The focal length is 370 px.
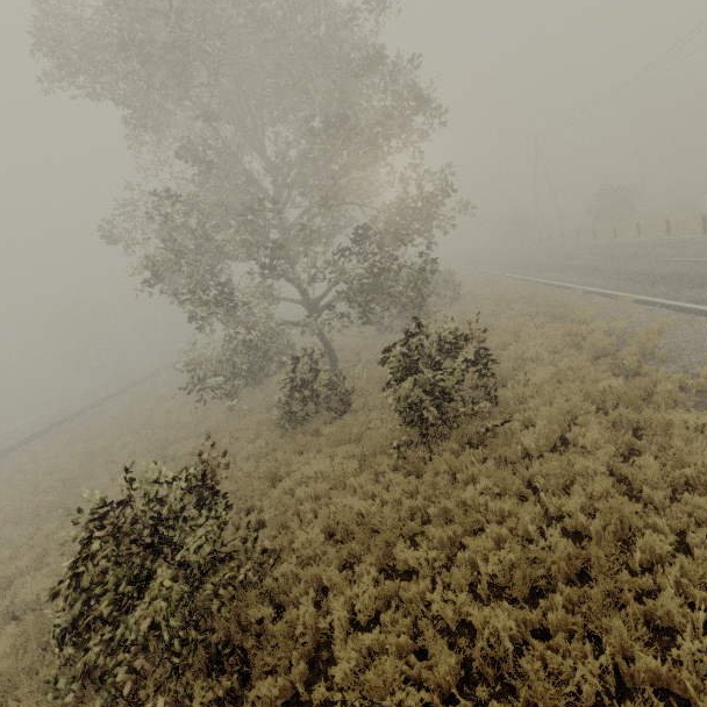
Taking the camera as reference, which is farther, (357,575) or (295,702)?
(357,575)

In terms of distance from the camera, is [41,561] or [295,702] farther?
[41,561]

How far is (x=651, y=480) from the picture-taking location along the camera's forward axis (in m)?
6.15

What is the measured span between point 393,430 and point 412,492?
310 centimetres

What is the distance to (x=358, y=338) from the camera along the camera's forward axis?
23169mm

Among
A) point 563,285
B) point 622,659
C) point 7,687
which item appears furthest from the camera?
point 563,285

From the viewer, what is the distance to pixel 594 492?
609 centimetres

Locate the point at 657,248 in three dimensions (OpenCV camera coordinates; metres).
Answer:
(15.76, -5.45, 19.40)

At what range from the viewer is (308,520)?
8172mm

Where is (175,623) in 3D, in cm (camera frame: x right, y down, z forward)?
(-210, 318, 438)

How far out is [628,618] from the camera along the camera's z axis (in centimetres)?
430

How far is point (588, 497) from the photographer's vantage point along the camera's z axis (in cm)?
612

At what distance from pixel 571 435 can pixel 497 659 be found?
16.2ft

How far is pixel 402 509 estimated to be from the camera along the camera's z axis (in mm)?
7546

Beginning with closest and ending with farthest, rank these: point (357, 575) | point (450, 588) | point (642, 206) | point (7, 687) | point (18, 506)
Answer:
point (450, 588), point (357, 575), point (7, 687), point (18, 506), point (642, 206)

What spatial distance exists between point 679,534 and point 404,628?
162 inches

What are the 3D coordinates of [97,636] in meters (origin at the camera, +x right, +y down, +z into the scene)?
(-3.15, 3.48, 4.57)

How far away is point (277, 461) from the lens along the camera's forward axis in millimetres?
11023

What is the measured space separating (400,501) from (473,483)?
1.57 metres
